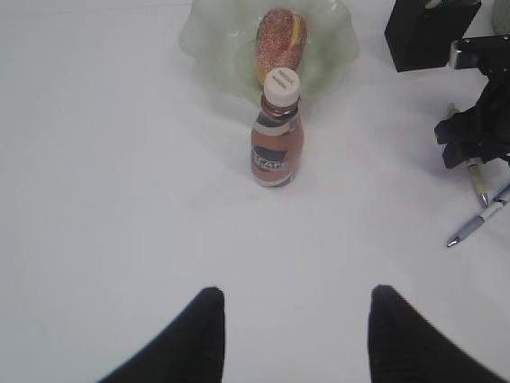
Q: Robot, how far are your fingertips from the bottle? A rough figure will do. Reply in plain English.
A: The bottle sits 324 mm from the gripper's fingertips.
